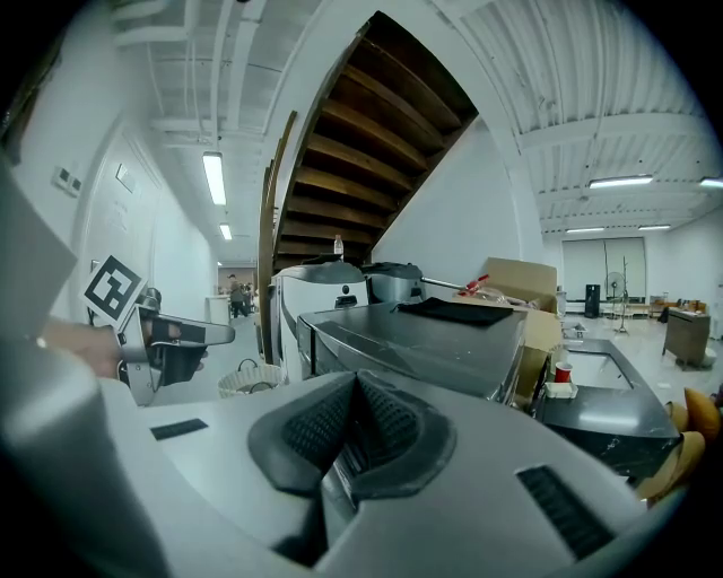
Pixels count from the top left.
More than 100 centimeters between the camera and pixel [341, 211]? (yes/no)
yes

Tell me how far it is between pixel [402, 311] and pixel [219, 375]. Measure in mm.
About 2012 millimeters, straight-line.

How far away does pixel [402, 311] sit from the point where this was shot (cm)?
Close to 60.6 centimeters.

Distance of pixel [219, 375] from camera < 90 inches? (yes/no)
yes

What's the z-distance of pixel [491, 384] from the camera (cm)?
Approximately 13.6 centimeters.

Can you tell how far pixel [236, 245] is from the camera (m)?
It's about 3.921 meters away.

